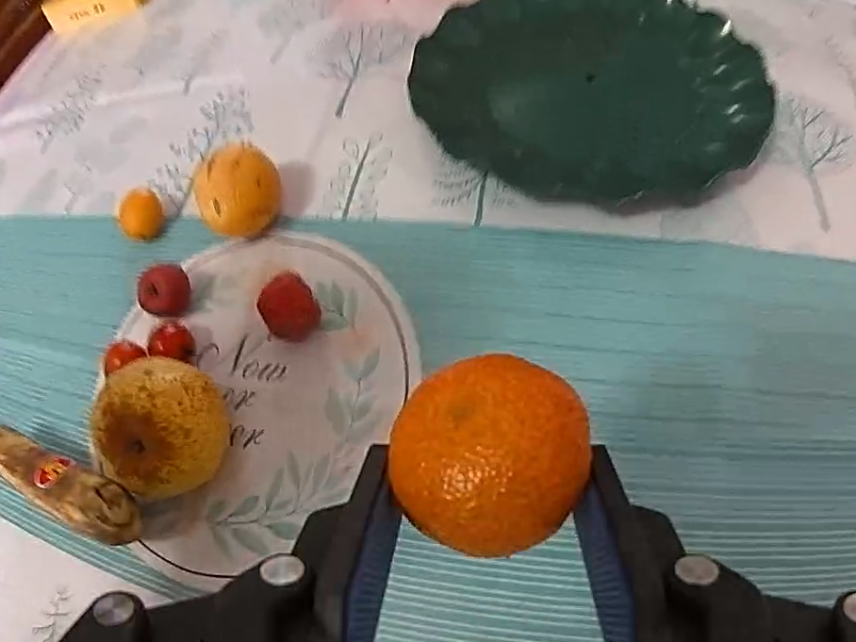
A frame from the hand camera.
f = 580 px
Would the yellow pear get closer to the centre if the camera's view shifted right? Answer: no
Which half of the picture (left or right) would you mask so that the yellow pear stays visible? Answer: right
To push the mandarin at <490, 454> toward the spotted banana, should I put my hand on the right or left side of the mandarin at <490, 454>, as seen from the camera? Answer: right
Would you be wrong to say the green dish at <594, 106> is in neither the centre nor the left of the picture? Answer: no
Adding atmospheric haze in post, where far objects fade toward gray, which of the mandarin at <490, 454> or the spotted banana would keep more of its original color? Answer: the mandarin
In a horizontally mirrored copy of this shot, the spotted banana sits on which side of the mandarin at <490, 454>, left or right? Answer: right
